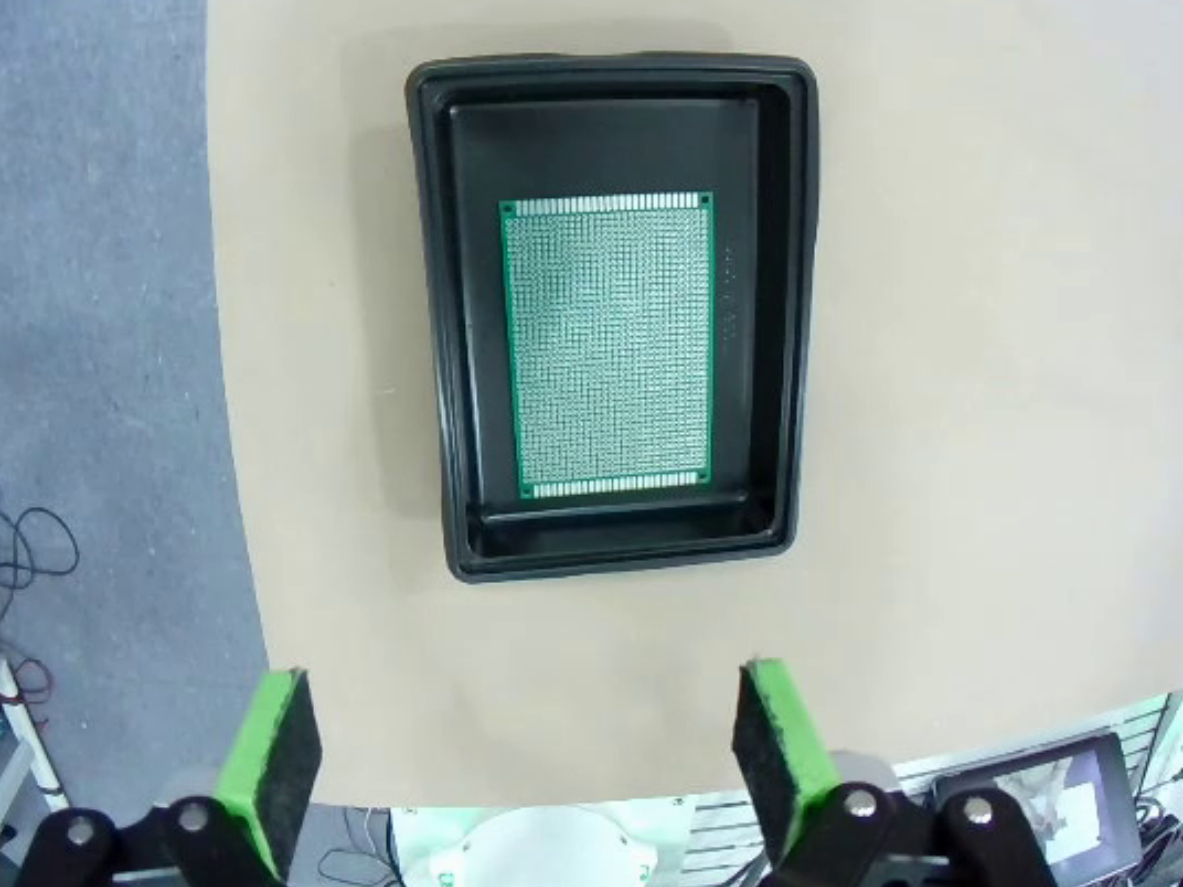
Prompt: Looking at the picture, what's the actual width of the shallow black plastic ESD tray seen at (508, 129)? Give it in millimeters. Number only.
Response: 133

